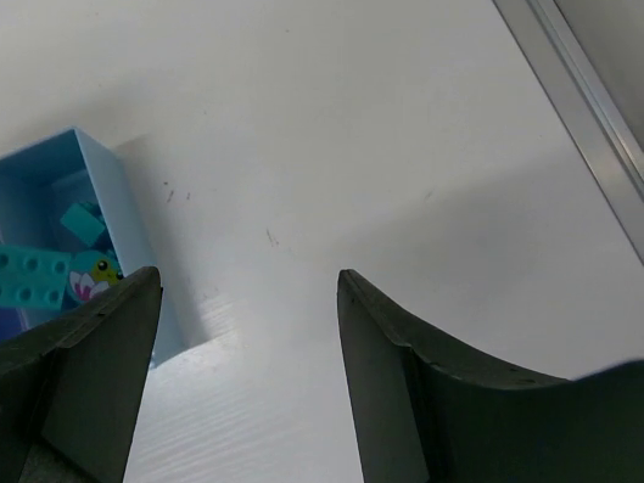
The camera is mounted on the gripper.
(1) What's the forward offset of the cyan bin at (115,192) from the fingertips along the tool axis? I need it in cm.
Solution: 15.3 cm
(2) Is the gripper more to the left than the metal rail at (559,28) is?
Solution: yep
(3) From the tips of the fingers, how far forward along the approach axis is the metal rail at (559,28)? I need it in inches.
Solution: 10.6 in
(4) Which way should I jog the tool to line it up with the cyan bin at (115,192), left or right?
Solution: left
